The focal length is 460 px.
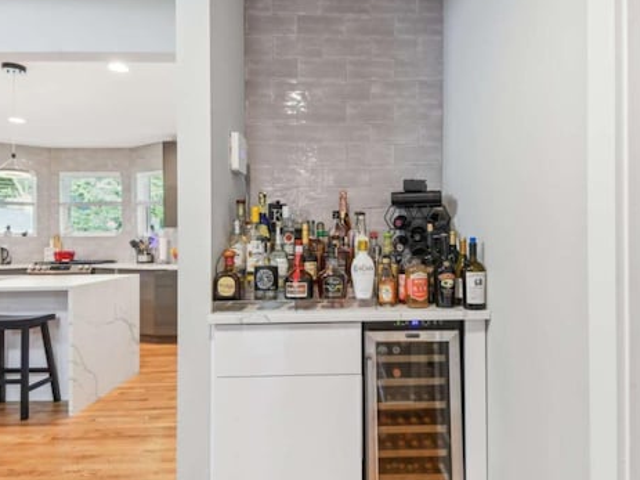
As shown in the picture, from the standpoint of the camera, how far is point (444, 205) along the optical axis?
221 cm

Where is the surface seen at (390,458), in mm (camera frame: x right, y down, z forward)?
(279, 858, 1775)

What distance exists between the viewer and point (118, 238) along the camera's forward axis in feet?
21.6

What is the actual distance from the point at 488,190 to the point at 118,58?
235 centimetres

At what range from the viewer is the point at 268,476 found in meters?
1.72

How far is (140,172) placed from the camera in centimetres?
653

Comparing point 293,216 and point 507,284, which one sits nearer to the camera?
point 507,284

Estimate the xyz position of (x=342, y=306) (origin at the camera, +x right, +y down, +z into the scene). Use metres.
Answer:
(0.09, 0.26, 1.82)

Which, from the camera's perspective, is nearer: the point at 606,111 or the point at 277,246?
the point at 606,111

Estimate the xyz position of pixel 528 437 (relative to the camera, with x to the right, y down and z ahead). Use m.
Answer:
(0.63, 0.60, 1.34)

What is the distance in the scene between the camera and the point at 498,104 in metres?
1.57

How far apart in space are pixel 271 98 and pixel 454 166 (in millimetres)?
956

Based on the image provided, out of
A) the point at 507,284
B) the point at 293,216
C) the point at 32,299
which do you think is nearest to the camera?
the point at 507,284

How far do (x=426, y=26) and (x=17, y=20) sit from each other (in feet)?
7.52

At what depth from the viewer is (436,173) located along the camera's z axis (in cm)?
231

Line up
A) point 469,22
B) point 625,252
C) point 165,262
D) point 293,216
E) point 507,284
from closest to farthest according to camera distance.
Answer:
point 625,252
point 507,284
point 469,22
point 293,216
point 165,262

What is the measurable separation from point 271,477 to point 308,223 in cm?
107

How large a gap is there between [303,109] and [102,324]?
2.45m

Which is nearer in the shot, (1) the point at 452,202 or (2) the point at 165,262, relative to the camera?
(1) the point at 452,202

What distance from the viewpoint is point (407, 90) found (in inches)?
91.6

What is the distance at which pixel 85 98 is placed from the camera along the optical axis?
467 centimetres

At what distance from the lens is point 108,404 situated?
3432 mm

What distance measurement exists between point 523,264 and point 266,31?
1.71 metres
